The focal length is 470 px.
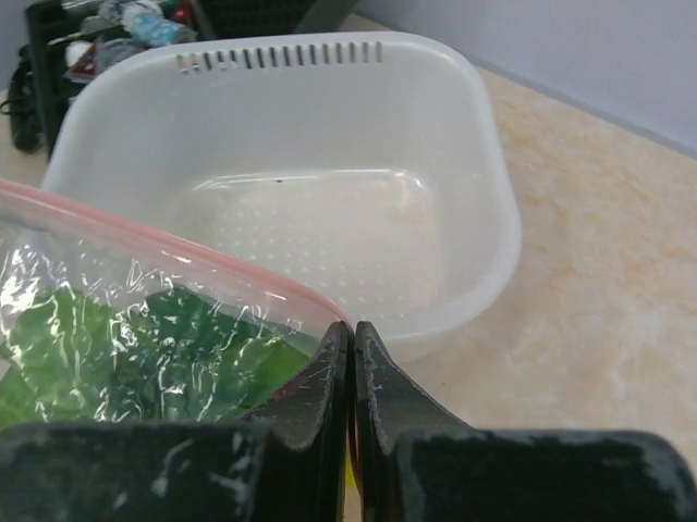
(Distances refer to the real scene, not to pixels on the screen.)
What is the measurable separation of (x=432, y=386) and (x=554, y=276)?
6.44 inches

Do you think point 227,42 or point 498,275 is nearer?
point 498,275

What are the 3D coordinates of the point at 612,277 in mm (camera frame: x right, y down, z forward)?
(254, 16, 442)

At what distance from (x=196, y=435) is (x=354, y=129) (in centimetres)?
47.4

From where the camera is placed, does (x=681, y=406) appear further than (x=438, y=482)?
Yes

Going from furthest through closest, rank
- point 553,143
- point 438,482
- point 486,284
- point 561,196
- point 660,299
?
point 553,143 → point 561,196 → point 660,299 → point 486,284 → point 438,482

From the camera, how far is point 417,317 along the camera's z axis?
277 millimetres

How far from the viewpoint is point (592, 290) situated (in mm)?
436

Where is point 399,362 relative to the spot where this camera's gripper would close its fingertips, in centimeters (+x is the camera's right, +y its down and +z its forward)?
(4.3, 6.8, 26.3)

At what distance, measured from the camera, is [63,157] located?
37.4 cm

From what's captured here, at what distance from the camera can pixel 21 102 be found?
596mm

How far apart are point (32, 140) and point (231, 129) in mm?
278

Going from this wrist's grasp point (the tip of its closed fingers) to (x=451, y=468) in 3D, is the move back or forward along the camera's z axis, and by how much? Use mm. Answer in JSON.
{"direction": "back", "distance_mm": 118}

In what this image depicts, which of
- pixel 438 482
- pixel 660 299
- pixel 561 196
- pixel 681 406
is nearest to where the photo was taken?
pixel 438 482

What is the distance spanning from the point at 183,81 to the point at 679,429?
0.521 meters

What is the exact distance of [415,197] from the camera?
0.504 m

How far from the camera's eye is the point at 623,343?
409 mm

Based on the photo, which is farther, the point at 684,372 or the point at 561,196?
the point at 561,196

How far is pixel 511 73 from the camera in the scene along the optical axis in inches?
24.63

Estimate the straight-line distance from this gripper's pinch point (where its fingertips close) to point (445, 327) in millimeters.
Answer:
136

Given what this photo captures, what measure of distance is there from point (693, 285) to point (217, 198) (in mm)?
488

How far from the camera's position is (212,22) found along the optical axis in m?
0.600

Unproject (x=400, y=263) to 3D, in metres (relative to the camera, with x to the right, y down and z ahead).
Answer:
(0.051, 0.003, 0.464)

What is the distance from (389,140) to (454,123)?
0.093 meters

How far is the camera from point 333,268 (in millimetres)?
465

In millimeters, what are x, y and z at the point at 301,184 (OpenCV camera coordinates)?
(-52, -84, 521)

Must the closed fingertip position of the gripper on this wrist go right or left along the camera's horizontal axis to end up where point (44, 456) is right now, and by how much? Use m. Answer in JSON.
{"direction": "left", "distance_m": 0.022}
